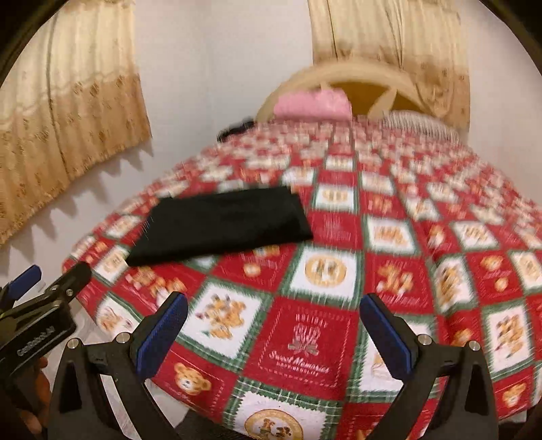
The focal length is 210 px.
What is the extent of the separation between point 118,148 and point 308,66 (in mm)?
1529

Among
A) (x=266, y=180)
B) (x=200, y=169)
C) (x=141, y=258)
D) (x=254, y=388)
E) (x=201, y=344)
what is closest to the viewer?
(x=254, y=388)

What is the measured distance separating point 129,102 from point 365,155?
1.40 meters

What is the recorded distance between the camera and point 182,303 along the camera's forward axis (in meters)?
0.10

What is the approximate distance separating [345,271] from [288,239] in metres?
0.09

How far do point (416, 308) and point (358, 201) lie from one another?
23.2 cm

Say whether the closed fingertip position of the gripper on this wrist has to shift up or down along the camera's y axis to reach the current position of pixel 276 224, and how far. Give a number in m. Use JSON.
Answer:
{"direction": "up", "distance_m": 0.048}

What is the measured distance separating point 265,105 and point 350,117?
775 millimetres

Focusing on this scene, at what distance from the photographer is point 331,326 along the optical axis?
18.1cm

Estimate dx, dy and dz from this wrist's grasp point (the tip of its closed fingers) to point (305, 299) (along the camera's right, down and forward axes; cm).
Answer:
(3.3, 3.2, 8.2)

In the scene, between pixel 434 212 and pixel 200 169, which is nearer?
pixel 434 212

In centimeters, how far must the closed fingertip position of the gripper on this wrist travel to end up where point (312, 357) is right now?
8.4

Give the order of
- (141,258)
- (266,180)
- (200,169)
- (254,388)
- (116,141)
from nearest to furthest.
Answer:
1. (254,388)
2. (141,258)
3. (266,180)
4. (200,169)
5. (116,141)

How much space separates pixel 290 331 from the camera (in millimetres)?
182

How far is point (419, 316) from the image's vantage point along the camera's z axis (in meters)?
0.17

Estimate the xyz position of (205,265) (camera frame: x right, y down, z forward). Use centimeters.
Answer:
(-8.9, 4.3, 26.7)

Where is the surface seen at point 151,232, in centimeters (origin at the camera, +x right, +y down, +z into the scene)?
(-20.3, -0.1, 30.9)

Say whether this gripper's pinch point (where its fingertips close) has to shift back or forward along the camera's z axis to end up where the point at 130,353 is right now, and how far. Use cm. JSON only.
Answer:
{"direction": "back", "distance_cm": 7.3}

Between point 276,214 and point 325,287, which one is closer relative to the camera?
point 325,287

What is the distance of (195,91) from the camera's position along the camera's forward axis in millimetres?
1580

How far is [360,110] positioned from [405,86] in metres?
0.47

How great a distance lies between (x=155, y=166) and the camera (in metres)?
1.38

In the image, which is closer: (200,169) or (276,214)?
(276,214)

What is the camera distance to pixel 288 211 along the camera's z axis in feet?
0.99

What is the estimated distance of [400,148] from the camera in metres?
0.66

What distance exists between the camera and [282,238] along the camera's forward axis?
0.28 meters

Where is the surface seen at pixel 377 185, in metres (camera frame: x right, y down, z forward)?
(0.229, -0.105, 0.410)
